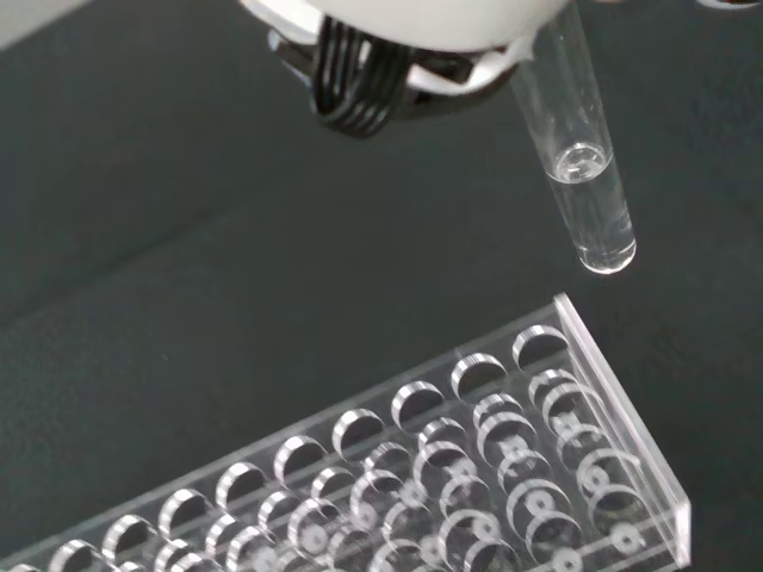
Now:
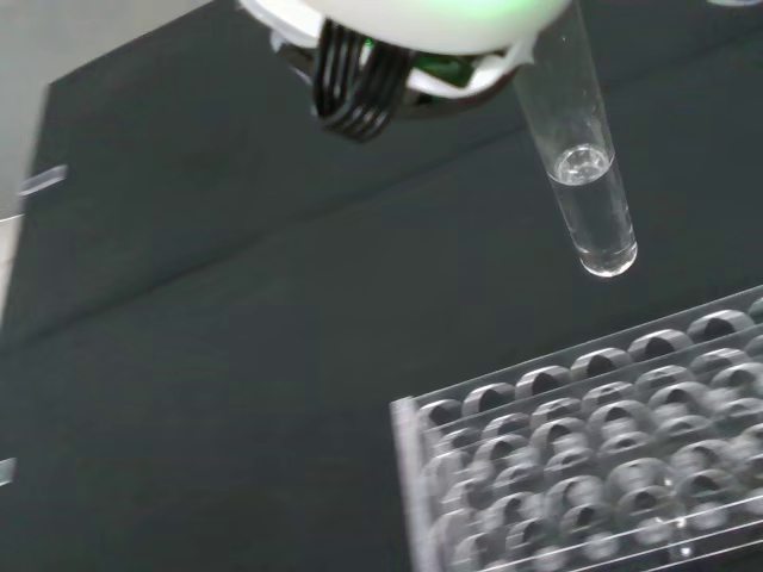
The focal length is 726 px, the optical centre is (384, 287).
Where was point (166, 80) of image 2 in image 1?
out of view
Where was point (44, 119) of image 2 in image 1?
out of view
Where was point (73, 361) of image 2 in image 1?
out of view
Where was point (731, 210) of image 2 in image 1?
[391, 301]
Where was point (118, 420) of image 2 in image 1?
out of view
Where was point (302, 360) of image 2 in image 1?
out of view
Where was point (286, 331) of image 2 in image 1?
out of view
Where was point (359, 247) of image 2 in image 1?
[36, 360]
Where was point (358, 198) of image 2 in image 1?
[44, 303]
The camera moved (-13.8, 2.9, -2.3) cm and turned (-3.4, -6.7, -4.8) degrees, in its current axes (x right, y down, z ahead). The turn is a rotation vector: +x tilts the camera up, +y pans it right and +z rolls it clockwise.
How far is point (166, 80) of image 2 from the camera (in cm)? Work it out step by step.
Match in image 1: out of view, so can't triangulate
Depth by eye: about 67.7 cm
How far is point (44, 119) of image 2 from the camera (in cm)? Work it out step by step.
Match in image 1: out of view, so can't triangulate
Depth by eye: about 72.3 cm
